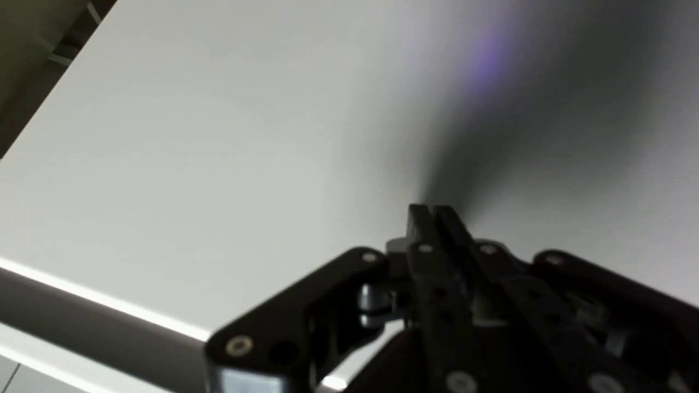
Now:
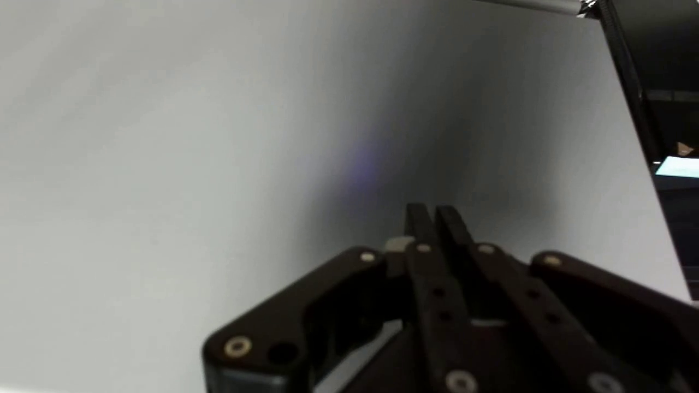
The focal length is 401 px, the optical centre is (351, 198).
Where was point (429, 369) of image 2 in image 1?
on the gripper
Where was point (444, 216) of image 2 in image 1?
on the gripper
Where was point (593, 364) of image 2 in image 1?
on the gripper
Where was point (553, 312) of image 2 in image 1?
on the gripper
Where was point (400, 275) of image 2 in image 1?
on the gripper
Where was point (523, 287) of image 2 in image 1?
on the gripper
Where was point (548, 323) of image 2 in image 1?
on the gripper
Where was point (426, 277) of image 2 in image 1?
on the gripper
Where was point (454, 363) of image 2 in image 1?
on the gripper
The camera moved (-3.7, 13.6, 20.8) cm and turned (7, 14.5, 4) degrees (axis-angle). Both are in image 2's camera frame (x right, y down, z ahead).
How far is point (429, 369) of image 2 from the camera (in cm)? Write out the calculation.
Match in image 1: it moves with the camera, so can't triangulate
Depth by eye ≈ 7.2 cm
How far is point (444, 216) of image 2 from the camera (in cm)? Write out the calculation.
Match in image 1: it moves with the camera, so can't triangulate
Depth by eye ≈ 16.0 cm
